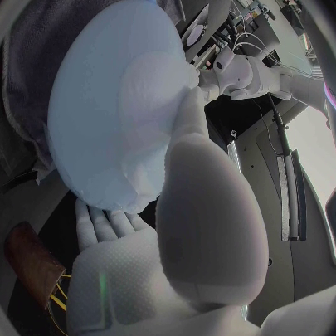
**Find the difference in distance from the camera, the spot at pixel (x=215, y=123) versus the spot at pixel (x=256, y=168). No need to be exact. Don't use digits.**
eighty-six centimetres

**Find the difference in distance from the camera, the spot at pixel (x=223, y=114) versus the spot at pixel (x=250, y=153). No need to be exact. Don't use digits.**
forty-seven centimetres

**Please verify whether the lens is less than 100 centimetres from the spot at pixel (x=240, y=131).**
no

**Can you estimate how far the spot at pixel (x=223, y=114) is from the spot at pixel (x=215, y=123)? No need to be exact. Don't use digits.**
twenty-seven centimetres

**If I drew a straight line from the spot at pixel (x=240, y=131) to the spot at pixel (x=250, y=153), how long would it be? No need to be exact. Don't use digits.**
seventy-six centimetres

